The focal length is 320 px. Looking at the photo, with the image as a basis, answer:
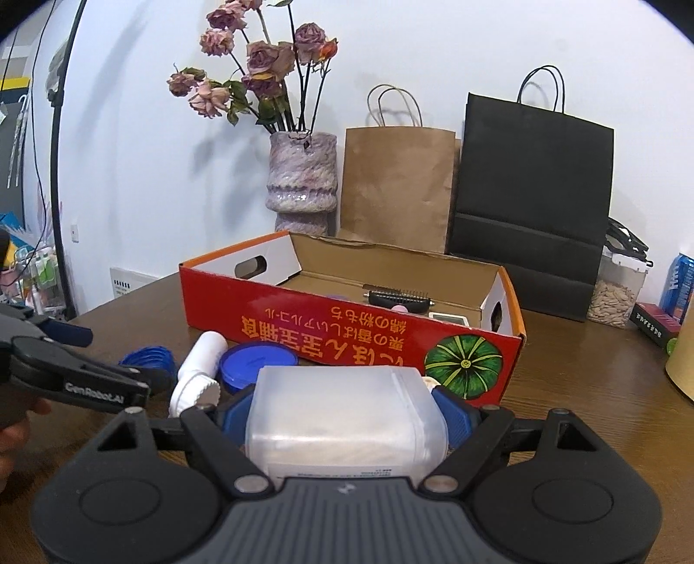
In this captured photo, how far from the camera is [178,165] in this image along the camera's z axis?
746 mm

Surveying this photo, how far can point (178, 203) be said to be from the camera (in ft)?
2.60

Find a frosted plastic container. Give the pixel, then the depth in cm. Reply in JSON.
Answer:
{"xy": [343, 416], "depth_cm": 9.6}

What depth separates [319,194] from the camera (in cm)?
53.9

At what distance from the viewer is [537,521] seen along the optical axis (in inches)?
1.58

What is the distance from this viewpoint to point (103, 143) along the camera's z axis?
0.83 m

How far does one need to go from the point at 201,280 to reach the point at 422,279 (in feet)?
0.96

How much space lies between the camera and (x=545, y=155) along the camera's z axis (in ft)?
1.23

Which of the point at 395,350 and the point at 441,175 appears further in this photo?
the point at 441,175

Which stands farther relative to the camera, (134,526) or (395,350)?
(395,350)

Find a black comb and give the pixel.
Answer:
(399, 299)

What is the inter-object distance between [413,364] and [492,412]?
155 millimetres

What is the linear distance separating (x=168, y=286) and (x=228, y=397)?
0.30m

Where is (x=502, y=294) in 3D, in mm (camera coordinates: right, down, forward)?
(172, -22, 329)

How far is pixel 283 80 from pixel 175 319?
0.40m

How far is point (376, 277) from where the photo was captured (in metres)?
0.47

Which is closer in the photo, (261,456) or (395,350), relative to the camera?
(261,456)

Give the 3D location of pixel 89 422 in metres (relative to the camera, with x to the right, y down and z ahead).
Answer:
(-0.201, 0.084, 0.180)

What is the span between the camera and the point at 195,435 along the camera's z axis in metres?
0.07
